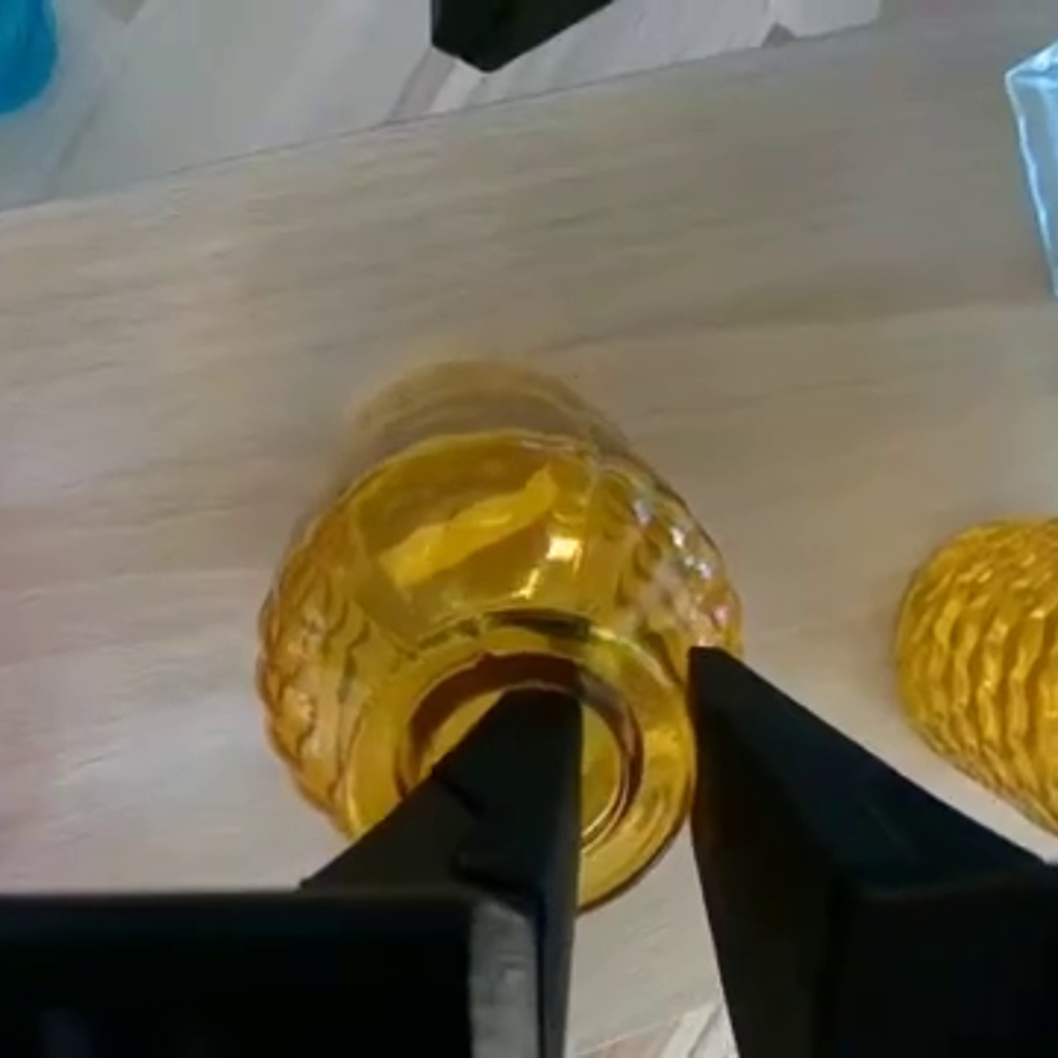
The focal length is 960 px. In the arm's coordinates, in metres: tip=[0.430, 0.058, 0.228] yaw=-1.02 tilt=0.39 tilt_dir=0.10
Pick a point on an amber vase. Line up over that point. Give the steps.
Amber vase: pixel (483, 662)
Spot straight below the gripper: (639, 691)
Gap right in the picture ≈ -0.019 m
Gap up in the picture ≈ 0.005 m
Picture right, in the arm's axes = (cos(yaw), sin(yaw)) = (cos(-1.02), sin(-1.02)) = (0.523, -0.852)
Picture up, in the arm's axes = (-sin(yaw), cos(yaw)) = (0.852, 0.523)
Move = gap right · picture right + gap up · picture up = -0.019 · (0.523, -0.852) + 0.005 · (0.852, 0.523) = (-0.006, 0.019) m
New position = tip + move = (0.430, 0.058) + (-0.006, 0.019) = (0.424, 0.077) m
Distance to move = √((-0.006)² + 0.019²) = 0.01992 m
Lined up before moving (within 0.02 m)? 0.01992 < 0.02, so yes
